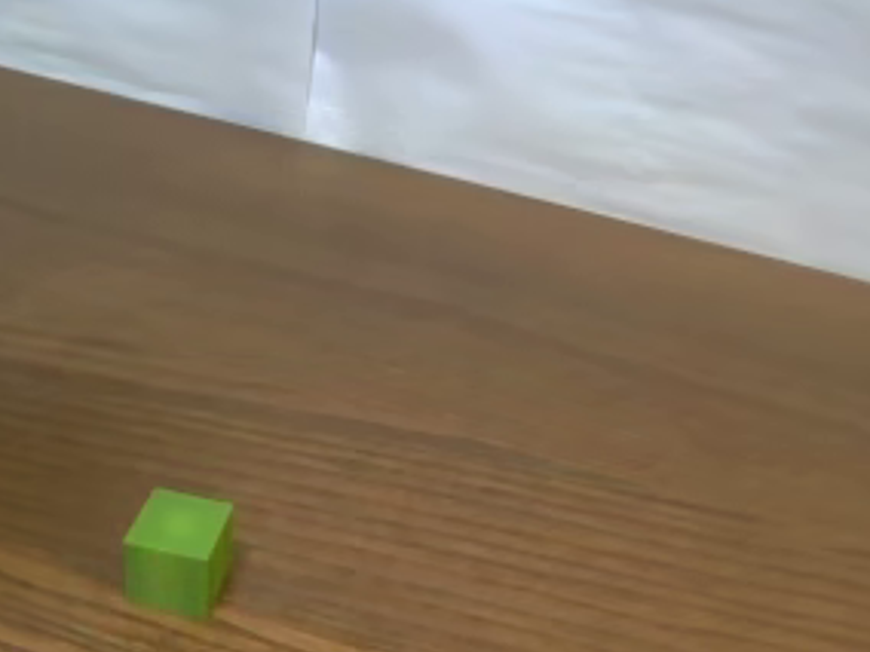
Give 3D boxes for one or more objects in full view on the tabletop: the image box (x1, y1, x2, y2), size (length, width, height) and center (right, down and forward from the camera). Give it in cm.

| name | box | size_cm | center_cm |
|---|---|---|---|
| green cube | [126, 490, 233, 618] | [3.0, 2.9, 2.1] | [-8.0, 7.2, 31.3] |

